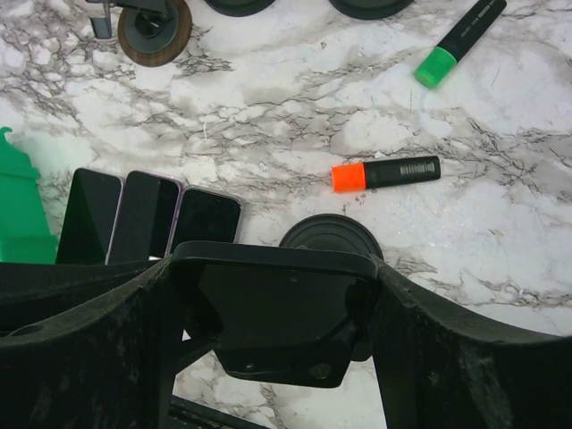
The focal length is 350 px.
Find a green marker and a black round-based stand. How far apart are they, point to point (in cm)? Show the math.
Green marker: at (475, 22), depth: about 33.4 cm
Black round-based stand: at (334, 232), depth: about 35.8 cm
Offset across the image: about 24.4 cm
Depth offset = 35.8 - 33.4 = 2.4 cm
Distance = sqrt(offset across the image^2 + depth offset^2) = sqrt(24.4^2 + 2.4^2) = 24.5 cm
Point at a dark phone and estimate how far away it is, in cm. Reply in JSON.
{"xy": [209, 216], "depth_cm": 38.3}
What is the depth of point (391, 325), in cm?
10.3
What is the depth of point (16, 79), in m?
0.449
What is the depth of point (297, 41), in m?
0.381
